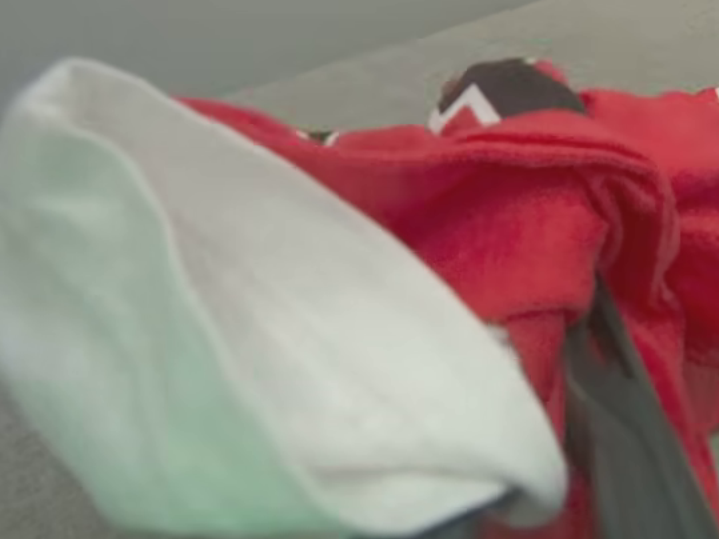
<question>From the camera's point of view, is the surface at (8, 447) or the surface at (364, 39) farther away?</question>
<answer>the surface at (364, 39)</answer>
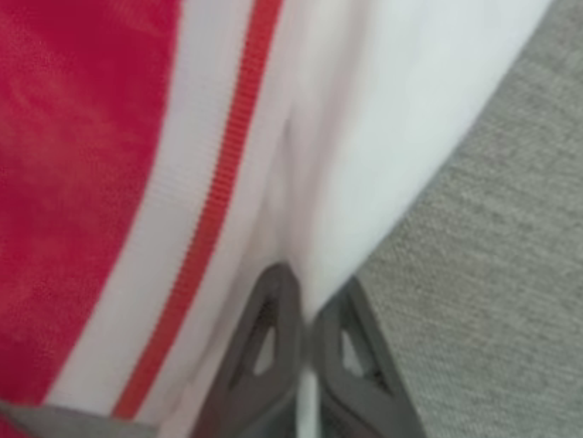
<question>From the camera's point of view, is the surface at (186, 200) or the surface at (575, 431) farther away?</question>
<answer>the surface at (575, 431)</answer>
